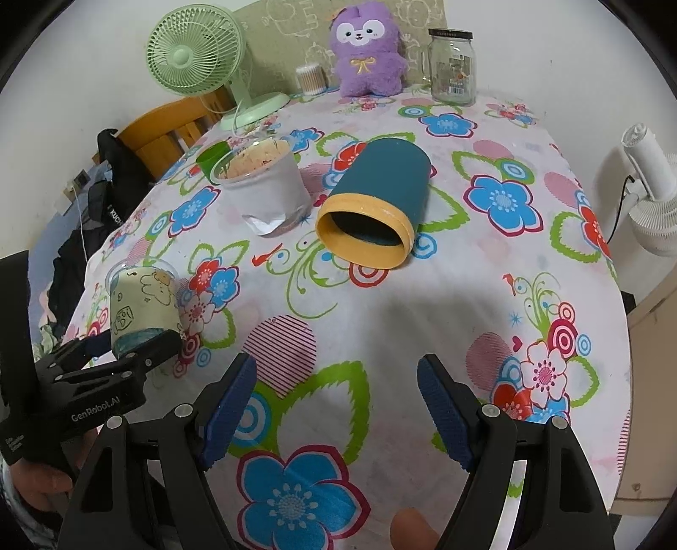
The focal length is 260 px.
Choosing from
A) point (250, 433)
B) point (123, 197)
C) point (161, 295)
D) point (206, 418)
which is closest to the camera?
point (206, 418)

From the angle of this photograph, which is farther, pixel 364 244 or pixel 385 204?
pixel 364 244

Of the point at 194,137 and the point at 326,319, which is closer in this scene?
the point at 326,319

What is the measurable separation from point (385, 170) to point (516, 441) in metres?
0.17

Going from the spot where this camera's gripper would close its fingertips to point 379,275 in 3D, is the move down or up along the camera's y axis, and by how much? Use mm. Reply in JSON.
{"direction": "up", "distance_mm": 47}

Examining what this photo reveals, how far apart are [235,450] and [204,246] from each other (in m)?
0.20

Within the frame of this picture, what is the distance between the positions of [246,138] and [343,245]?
35.2cm

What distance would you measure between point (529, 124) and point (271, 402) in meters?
0.50

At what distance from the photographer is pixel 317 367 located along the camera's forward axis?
0.16 metres

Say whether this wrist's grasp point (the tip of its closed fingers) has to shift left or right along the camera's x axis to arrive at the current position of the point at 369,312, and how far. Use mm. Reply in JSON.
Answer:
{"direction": "right", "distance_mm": 21}

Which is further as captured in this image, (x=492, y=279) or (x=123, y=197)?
(x=123, y=197)

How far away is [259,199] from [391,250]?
0.359ft

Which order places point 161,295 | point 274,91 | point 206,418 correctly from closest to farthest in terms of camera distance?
point 206,418, point 161,295, point 274,91

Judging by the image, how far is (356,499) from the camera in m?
0.11

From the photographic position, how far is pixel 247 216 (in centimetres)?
21.4

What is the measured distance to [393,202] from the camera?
148 mm

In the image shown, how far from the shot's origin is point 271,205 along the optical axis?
0.20 m

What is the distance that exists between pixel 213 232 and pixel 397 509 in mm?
296

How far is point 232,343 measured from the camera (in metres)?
0.18

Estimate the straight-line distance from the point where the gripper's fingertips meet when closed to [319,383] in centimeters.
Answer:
3.6

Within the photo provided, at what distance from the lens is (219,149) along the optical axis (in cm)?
30.5

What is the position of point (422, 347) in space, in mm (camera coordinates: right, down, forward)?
(52, 36, 152)

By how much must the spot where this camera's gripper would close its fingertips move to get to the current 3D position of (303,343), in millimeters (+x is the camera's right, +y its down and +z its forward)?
(-24, 0, 42)

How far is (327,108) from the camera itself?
1.269 feet

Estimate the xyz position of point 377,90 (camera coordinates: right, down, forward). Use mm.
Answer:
(74, -366, 372)

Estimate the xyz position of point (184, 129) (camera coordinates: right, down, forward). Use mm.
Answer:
(-485, -510, 608)

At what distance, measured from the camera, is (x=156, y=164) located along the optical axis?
2.516ft
